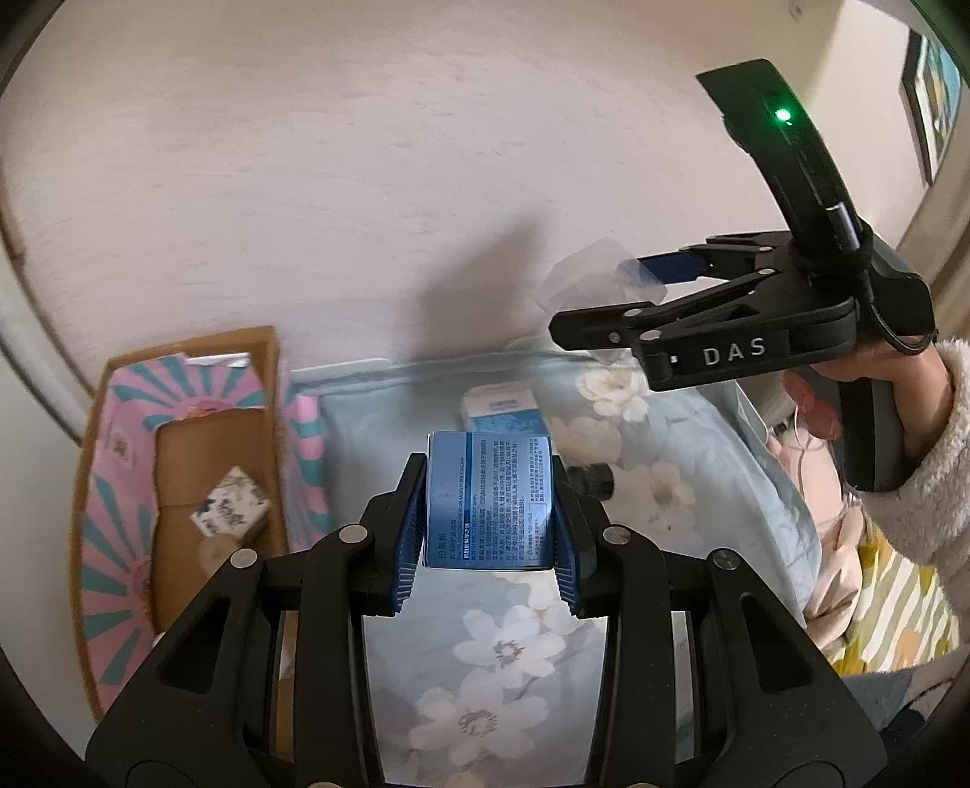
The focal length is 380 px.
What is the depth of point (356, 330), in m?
0.294
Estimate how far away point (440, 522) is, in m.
0.097
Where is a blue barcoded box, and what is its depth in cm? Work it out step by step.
Position in the image: (490, 482)
Endpoints: (427, 499), (551, 503)
Span in the image = sqrt((551 - 427)^2 + (503 - 499)^2) = 124 px
Actual span: about 3.4 cm
Depth = focal length * actual span / span in the image = 380 * 3.4 / 124 = 10.4 cm
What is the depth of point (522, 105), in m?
0.188
